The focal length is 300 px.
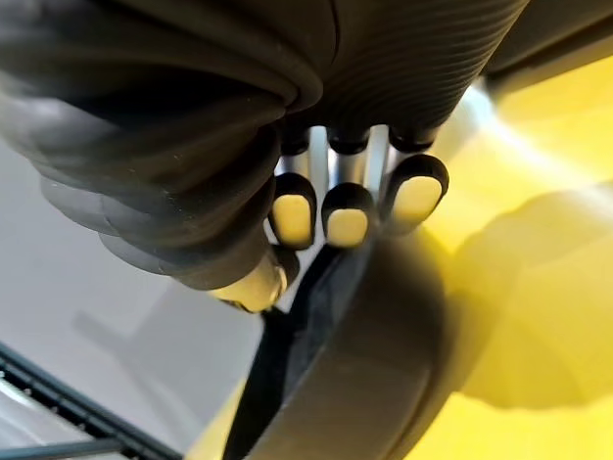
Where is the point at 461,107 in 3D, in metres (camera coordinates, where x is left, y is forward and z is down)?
(-0.151, 0.296, -0.118)

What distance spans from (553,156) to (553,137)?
15 mm

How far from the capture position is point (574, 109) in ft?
0.45

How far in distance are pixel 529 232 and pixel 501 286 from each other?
0.02 m

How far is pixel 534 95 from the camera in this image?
18.0cm

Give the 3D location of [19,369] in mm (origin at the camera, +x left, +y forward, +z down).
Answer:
(534, 528, 259)

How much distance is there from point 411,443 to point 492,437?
32mm

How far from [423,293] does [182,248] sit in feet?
0.33

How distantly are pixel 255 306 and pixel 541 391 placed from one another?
8.3 centimetres

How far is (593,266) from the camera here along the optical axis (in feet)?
0.27

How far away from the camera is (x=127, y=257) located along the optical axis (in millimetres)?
65

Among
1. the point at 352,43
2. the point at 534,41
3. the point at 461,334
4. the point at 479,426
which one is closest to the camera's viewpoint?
the point at 352,43

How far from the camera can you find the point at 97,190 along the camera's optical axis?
4.9 cm

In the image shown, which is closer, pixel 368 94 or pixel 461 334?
pixel 368 94

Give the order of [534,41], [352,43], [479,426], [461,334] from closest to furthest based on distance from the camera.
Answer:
[352,43]
[479,426]
[461,334]
[534,41]

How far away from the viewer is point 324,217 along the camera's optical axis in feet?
0.35

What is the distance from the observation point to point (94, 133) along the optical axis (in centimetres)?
4.1

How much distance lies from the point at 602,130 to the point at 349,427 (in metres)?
0.14

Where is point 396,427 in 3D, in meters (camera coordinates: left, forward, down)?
(-0.032, 0.104, 0.071)

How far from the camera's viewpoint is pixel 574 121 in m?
0.13

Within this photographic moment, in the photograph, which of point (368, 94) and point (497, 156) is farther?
point (497, 156)

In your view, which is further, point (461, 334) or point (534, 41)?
point (534, 41)

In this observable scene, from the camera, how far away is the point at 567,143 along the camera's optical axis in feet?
0.42
